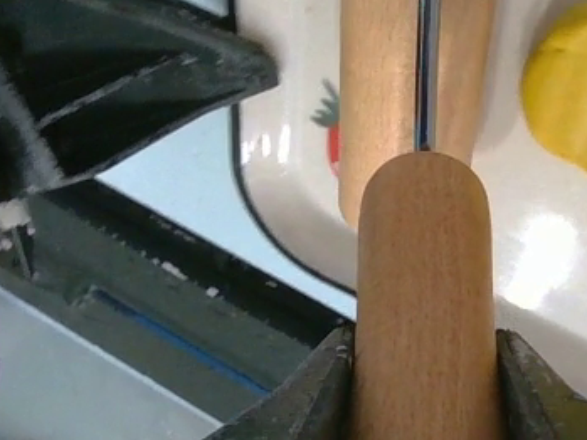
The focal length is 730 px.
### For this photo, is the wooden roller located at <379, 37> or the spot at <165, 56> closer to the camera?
The wooden roller located at <379, 37>

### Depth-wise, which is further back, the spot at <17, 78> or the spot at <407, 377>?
The spot at <17, 78>

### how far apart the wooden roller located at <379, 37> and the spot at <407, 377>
96 millimetres

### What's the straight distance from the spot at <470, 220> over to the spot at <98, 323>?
381 millimetres

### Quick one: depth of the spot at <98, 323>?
479 millimetres

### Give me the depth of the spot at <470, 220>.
135 millimetres

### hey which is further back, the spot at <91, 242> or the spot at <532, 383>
The spot at <91, 242>

